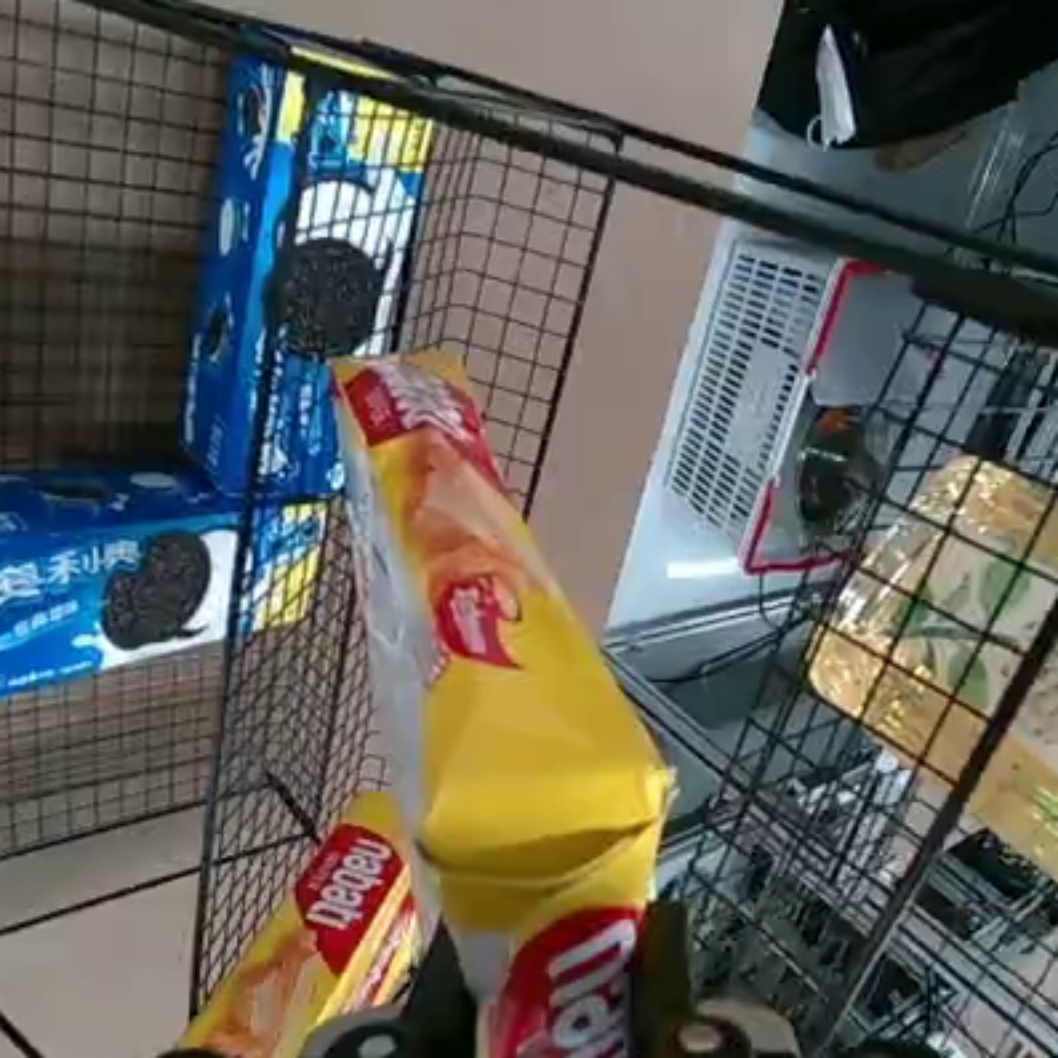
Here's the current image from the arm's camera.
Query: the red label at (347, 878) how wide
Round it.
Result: 3 cm
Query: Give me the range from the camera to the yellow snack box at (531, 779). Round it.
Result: 12 cm
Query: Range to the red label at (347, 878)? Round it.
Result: 40 cm
